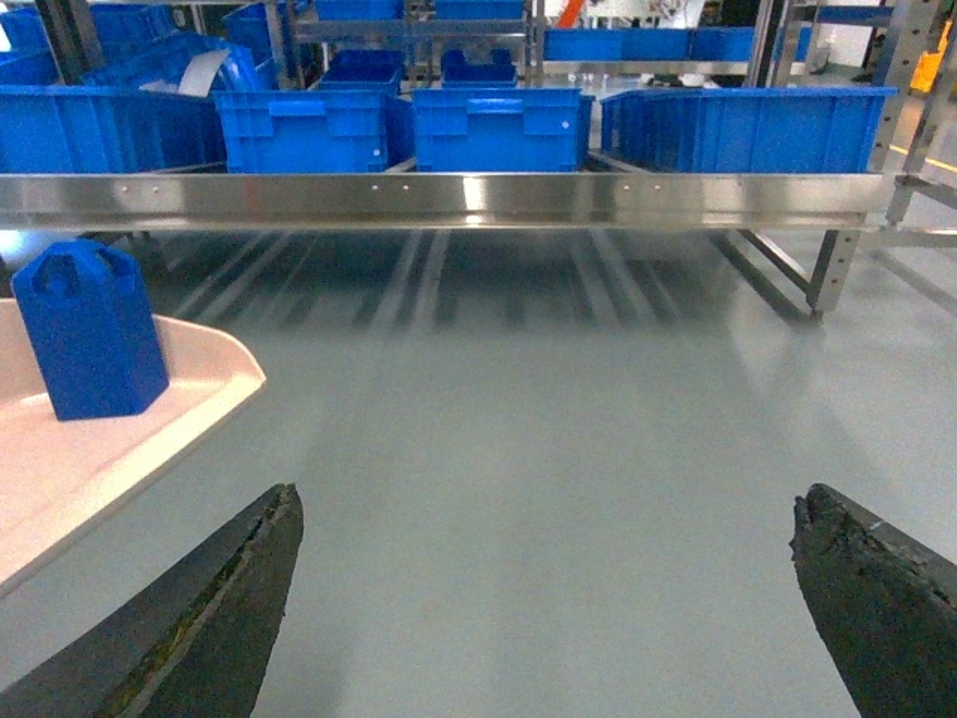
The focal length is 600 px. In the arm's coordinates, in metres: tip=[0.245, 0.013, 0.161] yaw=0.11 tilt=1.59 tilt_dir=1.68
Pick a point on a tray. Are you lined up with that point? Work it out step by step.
Tray: at (68, 474)
Where the gripper would land if it went straight down: below the image
Gap right in the image: about -0.204 m
Gap up in the image: about 0.132 m
Image right, in the arm's axes = (cos(yaw), sin(yaw)) = (cos(0.11), sin(0.11)) = (0.994, 0.110)
Image up, in the arm's axes = (-sin(yaw), cos(yaw)) = (-0.110, 0.994)
Move = gap right * image right + gap up * image up = -0.204 * (0.994, 0.110) + 0.132 * (-0.110, 0.994) = (-0.217, 0.109) m
New position = tip + move = (0.245, 0.013) + (-0.217, 0.109) = (0.028, 0.122) m
Length of the move = sqrt((-0.217)^2 + 0.109^2) = 0.243 m
Lined up (within 0.02 m)? 0.243 >= 0.02, so no
